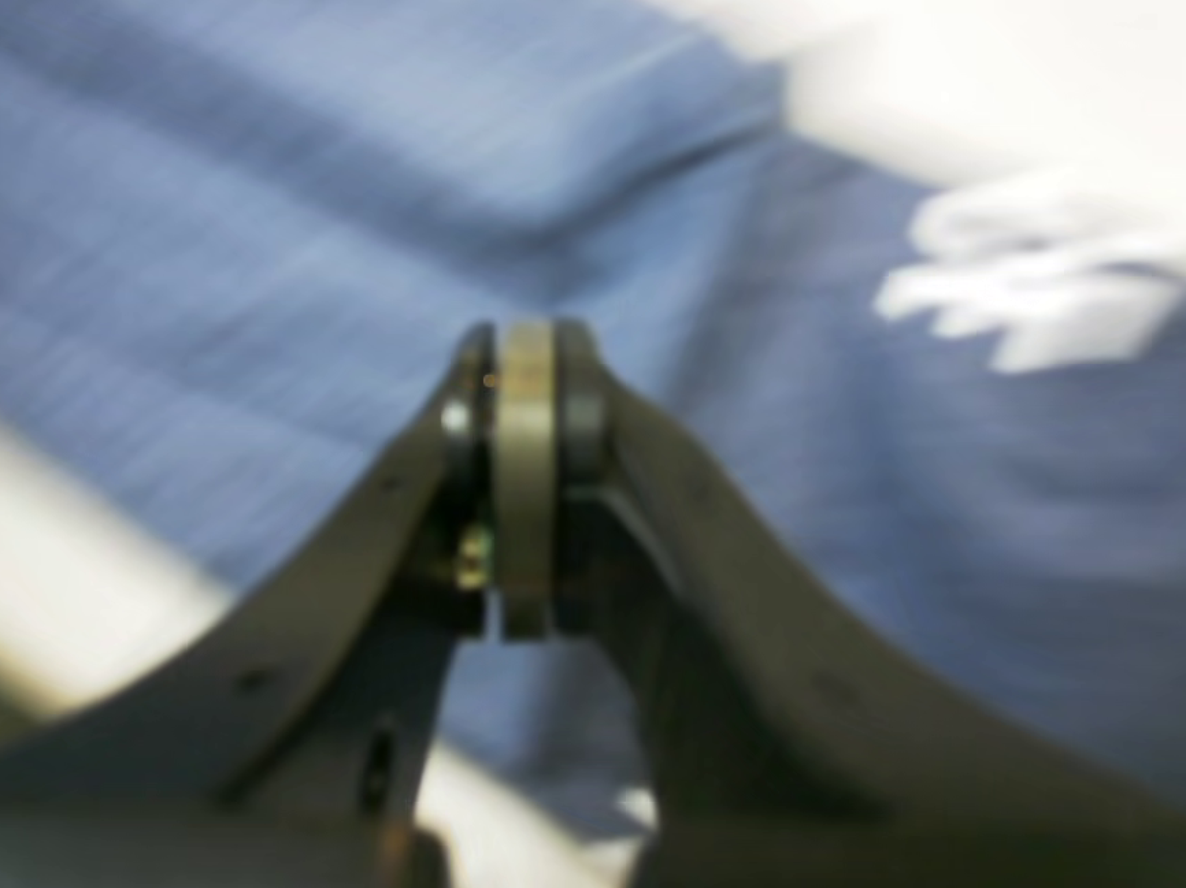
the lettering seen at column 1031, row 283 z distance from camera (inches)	6.8
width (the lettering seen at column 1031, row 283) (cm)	6.0
